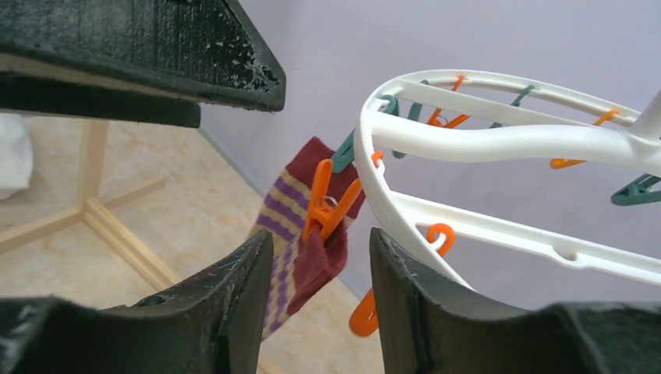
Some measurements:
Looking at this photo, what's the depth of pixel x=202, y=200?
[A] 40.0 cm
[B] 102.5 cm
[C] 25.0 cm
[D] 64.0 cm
D
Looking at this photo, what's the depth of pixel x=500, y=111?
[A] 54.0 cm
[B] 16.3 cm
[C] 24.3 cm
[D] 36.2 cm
C
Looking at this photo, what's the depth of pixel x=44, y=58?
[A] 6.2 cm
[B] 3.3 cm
A
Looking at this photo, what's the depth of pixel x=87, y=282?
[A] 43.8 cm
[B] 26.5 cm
A
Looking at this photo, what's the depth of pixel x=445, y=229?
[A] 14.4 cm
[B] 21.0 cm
A
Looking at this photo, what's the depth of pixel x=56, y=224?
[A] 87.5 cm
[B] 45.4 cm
B
